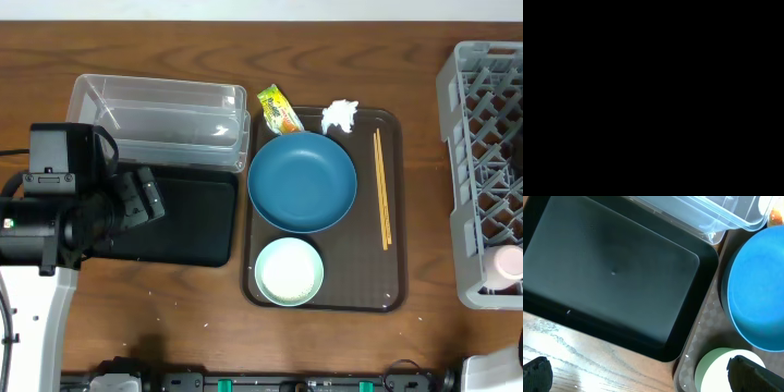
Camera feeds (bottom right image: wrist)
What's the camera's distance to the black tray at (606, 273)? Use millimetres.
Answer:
312 millimetres
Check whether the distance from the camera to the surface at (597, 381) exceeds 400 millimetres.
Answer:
nope
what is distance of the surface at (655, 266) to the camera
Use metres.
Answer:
0.333 metres
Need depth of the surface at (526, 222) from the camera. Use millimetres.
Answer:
270 millimetres
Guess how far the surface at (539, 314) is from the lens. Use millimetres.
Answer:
282 millimetres
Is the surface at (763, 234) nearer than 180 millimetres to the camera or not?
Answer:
nope
